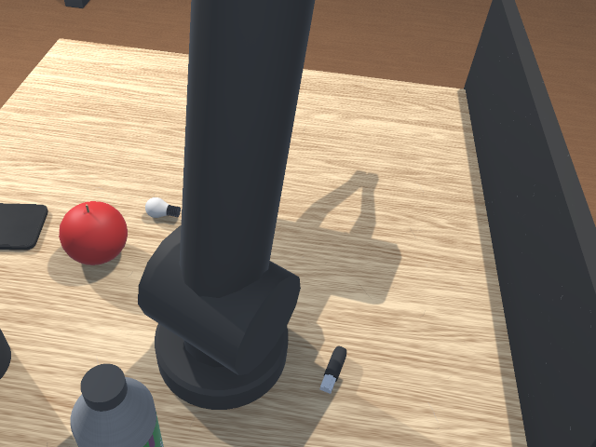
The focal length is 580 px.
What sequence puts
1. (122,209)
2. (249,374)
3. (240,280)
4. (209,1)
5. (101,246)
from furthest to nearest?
(122,209)
(101,246)
(249,374)
(240,280)
(209,1)

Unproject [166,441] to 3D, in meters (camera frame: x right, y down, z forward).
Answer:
(-0.121, 0.201, 0.529)

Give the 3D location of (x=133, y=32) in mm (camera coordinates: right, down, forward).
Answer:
(-672, -783, 2356)

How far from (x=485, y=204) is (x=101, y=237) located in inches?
19.69

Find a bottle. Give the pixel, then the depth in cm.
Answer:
(114, 411), 40.8 cm

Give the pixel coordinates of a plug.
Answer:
[333,369]

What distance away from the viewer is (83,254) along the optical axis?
0.627 meters

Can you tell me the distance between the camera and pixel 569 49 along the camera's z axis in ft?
8.321

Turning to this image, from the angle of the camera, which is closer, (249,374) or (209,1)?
(209,1)

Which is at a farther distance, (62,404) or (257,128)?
(62,404)

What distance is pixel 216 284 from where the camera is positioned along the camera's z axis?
0.469 meters

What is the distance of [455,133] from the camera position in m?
0.902

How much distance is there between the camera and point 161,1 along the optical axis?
100.98 inches

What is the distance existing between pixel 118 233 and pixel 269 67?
352 millimetres

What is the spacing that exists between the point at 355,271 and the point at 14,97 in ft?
1.946

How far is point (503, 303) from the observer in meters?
0.669

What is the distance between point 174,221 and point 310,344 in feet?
0.790

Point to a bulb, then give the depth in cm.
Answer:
(160, 209), 71.0 cm

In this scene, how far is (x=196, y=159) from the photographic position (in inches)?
16.11

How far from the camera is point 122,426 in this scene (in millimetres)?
413
